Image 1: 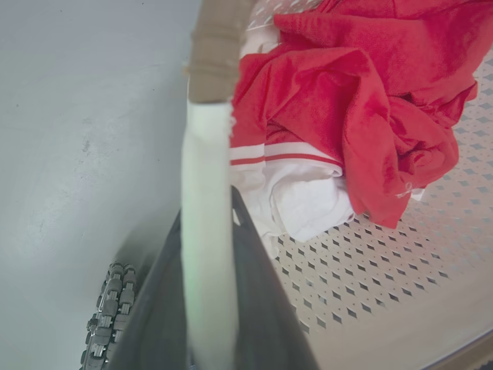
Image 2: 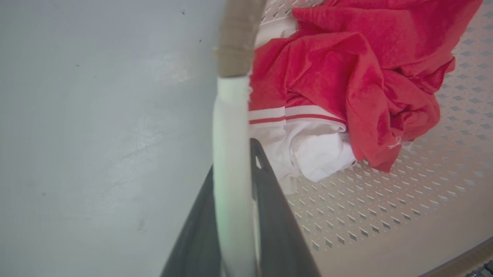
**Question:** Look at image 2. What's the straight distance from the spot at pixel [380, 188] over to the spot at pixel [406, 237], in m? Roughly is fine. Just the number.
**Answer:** 0.07

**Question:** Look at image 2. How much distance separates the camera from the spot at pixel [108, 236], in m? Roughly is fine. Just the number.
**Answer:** 0.25

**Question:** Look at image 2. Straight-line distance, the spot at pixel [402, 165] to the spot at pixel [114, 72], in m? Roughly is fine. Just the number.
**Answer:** 0.38

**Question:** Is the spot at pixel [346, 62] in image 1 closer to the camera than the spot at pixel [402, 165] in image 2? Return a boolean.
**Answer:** true

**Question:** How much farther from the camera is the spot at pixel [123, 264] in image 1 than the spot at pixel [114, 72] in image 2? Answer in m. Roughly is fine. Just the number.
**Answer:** 0.27

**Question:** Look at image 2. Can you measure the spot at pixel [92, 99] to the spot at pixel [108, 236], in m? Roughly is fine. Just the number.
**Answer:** 0.19

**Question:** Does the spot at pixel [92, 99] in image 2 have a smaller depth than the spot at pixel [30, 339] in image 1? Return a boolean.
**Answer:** true

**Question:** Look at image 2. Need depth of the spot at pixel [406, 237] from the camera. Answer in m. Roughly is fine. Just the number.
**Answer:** 0.17

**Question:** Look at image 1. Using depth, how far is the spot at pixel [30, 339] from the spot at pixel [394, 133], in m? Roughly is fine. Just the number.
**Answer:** 0.72

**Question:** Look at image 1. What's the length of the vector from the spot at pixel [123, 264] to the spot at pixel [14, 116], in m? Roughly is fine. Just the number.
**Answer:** 0.31

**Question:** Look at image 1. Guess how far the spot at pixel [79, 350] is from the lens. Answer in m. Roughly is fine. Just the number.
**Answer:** 0.51

